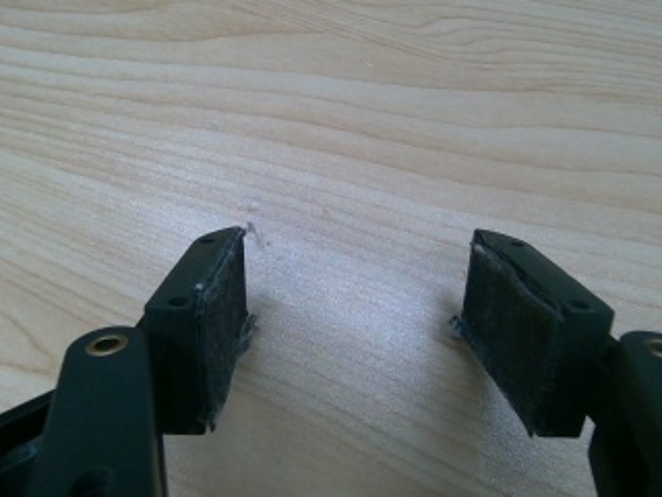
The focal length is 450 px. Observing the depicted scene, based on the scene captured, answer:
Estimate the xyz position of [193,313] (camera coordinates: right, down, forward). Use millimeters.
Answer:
(-21, 10, 67)

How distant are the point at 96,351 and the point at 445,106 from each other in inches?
4.76

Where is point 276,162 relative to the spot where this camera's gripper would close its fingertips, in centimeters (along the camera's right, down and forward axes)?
(-2.2, -3.3, 1.7)

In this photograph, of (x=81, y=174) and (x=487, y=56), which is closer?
(x=81, y=174)

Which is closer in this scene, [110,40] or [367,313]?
[367,313]

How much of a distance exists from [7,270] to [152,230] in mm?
37

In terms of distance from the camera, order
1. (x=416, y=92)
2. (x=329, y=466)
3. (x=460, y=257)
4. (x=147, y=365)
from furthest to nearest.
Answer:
(x=416, y=92) > (x=460, y=257) > (x=329, y=466) > (x=147, y=365)

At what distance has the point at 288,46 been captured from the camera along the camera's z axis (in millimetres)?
156

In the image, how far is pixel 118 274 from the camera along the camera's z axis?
0.111 meters

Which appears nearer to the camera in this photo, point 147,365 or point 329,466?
point 147,365

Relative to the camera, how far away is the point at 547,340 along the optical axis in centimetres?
6.6

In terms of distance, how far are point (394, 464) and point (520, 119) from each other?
10.8 cm

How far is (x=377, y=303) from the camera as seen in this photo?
10.9 cm

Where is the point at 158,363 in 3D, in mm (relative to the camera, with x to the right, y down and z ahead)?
(-27, 18, 69)

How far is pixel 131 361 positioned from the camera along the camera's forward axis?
62 mm

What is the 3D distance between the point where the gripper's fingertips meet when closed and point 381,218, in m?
0.020

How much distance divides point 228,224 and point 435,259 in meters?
0.055

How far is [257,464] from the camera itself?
0.298 ft

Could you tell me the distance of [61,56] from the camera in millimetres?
151

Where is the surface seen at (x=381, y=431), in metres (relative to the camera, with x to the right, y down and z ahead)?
(0.011, 0.039, 0.095)

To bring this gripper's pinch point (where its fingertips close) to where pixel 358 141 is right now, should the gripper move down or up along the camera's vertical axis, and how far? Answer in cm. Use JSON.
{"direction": "up", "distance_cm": 4.0}

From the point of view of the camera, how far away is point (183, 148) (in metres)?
0.132

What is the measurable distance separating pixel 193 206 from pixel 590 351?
0.098 m

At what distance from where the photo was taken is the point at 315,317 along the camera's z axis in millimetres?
107

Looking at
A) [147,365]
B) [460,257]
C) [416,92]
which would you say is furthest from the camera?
[416,92]

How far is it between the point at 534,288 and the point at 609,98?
109 millimetres

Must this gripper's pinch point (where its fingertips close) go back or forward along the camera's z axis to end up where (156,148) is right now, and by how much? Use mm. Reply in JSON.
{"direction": "forward", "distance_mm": 19}
